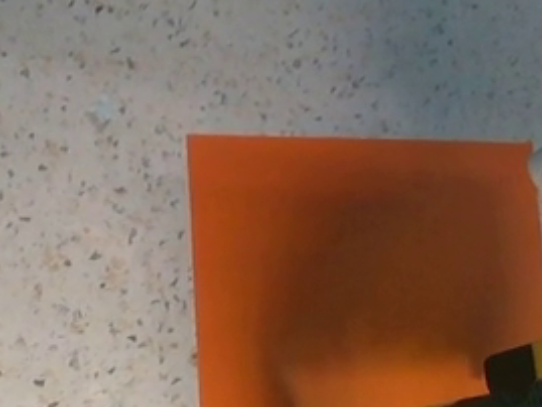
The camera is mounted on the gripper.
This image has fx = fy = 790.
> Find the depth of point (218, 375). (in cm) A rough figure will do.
Depth: 25 centimetres.
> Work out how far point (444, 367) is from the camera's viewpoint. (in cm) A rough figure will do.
Maybe 32 centimetres.
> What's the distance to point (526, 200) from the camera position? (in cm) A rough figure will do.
It's about 37 centimetres away.
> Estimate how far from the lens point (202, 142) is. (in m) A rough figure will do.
0.25 metres, roughly.
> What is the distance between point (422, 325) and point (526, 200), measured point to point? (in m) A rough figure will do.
About 0.09 metres.
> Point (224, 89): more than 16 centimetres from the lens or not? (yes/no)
Yes
